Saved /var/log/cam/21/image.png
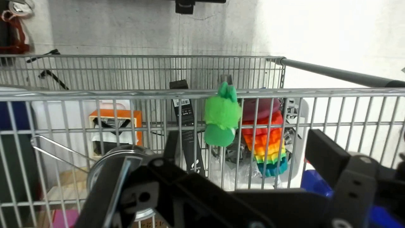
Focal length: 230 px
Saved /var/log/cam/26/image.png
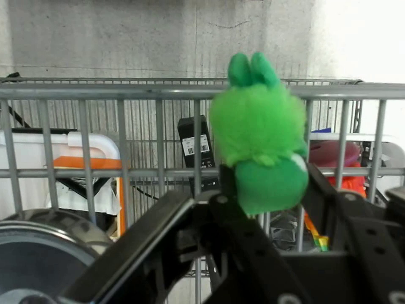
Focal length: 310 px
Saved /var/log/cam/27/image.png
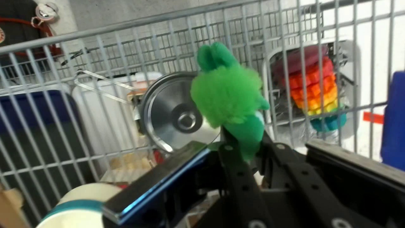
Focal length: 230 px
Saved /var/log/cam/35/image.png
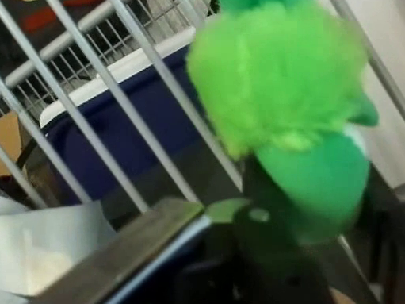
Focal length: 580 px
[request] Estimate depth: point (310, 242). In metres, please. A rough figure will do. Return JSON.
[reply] {"value_m": 0.12}
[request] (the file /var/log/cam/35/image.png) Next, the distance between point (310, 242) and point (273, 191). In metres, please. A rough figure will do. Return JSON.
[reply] {"value_m": 0.02}
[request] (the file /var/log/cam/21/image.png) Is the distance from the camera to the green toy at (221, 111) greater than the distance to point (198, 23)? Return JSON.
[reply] {"value": false}
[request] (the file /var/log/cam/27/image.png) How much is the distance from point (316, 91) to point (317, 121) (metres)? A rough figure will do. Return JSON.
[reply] {"value_m": 0.10}
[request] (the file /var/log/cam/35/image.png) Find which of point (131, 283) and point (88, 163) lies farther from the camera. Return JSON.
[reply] {"value": "point (88, 163)"}
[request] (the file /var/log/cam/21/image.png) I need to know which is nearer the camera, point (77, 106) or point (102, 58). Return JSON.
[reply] {"value": "point (77, 106)"}
